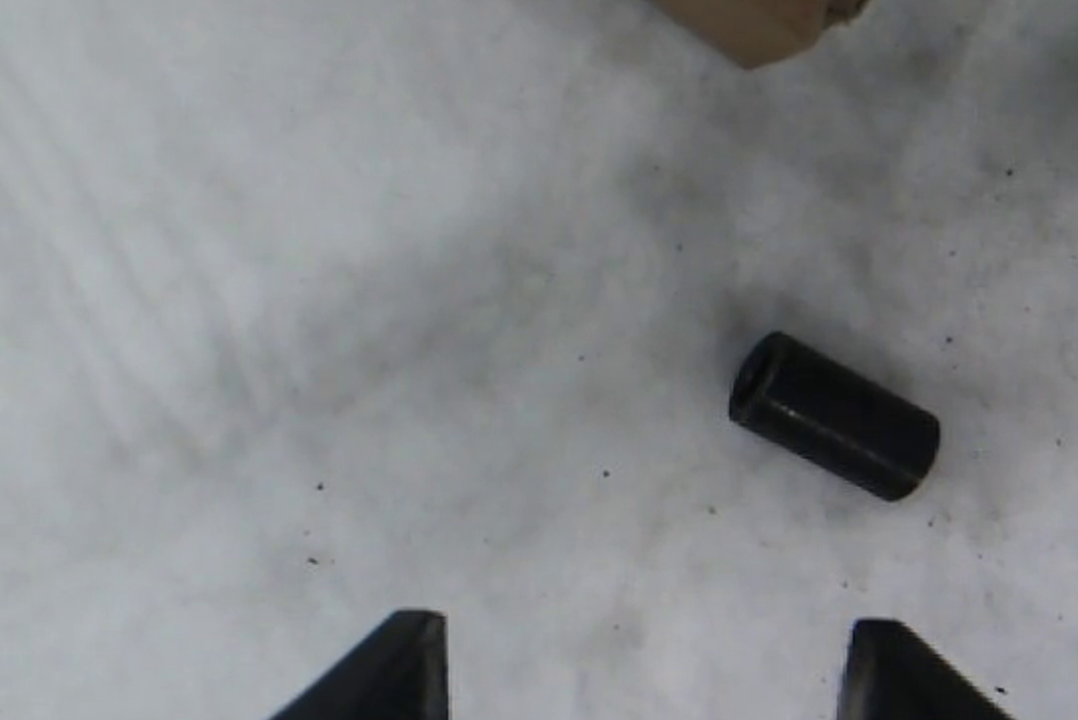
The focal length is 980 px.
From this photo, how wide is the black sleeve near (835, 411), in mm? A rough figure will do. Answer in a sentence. The black sleeve near (835, 411) is approximately 16 millimetres in width.
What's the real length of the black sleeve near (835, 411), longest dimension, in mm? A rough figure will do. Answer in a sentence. The maximum extent of the black sleeve near (835, 411) is roughly 36 millimetres.
